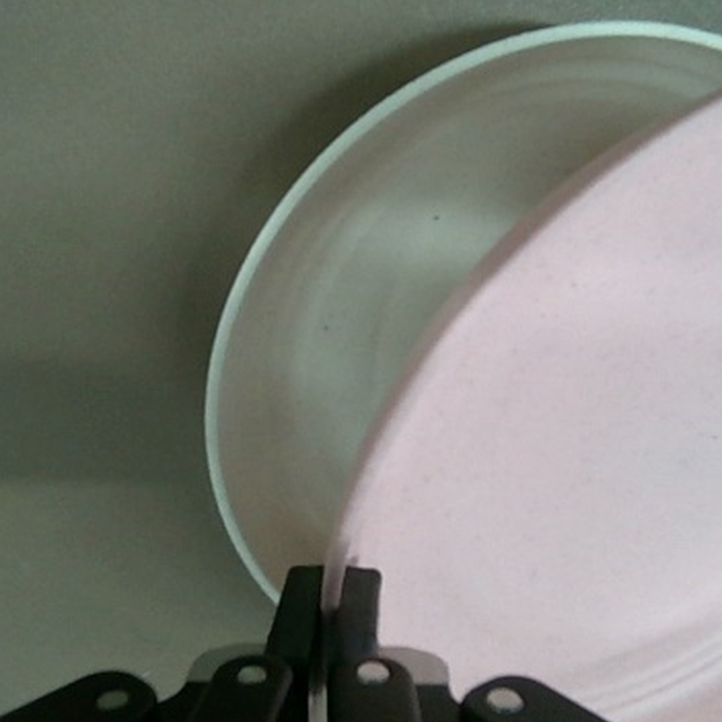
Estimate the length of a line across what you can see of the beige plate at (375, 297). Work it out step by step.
Real size: about 15.3 cm
Opposite edges: (210, 476), (631, 23)
Apparent size = sqrt((631 - 210)^2 + (476 - 23)^2) = 618 px
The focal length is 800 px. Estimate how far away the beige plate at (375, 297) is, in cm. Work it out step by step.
Distance = focal length * real size / apparent size = 800 * 15.3 / 618 = 19.8 cm
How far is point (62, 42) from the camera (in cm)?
18.0
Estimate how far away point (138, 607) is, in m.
0.249
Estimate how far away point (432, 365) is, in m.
0.136
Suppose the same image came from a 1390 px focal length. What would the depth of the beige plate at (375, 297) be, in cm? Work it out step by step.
Distance = focal length * real size / apparent size = 1390 * 15.3 / 618 = 34.4 cm
